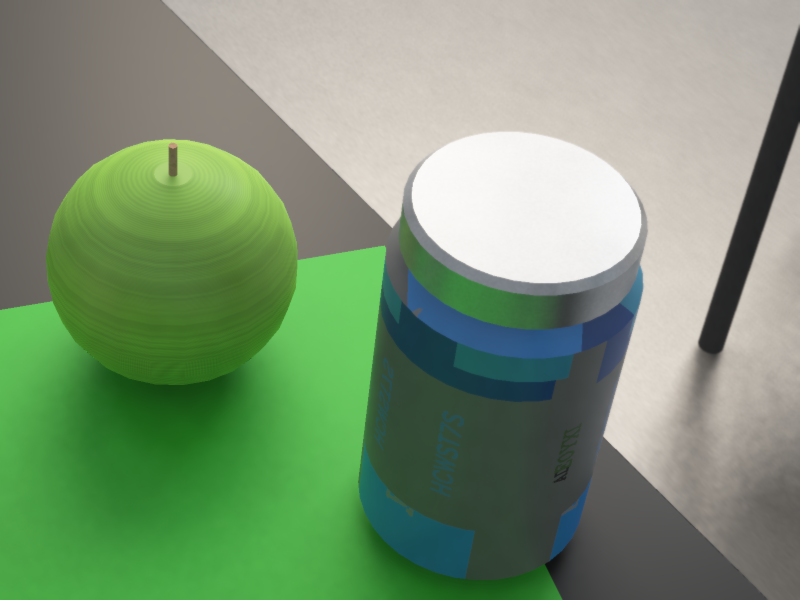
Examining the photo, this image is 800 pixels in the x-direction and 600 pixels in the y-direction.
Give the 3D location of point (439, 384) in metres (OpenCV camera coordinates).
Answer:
(0.010, 0.021, 0.386)

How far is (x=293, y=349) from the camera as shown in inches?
19.57

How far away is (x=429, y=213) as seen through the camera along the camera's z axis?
0.38m

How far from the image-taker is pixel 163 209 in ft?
1.44

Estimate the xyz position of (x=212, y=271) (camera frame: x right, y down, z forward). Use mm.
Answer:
(-52, -8, 438)

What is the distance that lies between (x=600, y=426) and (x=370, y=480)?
0.218 feet

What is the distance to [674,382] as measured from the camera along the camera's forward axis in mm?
1664

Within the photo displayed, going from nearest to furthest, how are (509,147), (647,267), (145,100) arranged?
(509,147) → (145,100) → (647,267)

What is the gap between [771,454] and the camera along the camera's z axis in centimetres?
160.4

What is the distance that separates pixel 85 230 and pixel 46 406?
0.199 feet

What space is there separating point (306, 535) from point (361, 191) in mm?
1406

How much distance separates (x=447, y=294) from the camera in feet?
1.22

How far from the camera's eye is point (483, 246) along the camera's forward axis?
0.37m

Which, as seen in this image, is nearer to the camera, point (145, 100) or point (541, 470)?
point (541, 470)

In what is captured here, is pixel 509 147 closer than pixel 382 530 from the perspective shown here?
Yes

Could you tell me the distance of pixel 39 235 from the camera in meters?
0.52

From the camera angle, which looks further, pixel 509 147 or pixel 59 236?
pixel 59 236

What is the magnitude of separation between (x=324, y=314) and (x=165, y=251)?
0.09 metres

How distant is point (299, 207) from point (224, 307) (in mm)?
111

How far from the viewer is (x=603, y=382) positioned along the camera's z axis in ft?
1.29

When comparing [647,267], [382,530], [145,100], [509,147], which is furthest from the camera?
[647,267]

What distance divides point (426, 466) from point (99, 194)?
122 mm

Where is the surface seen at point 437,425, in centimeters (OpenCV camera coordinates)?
(0.9, 3.1, 39.6)
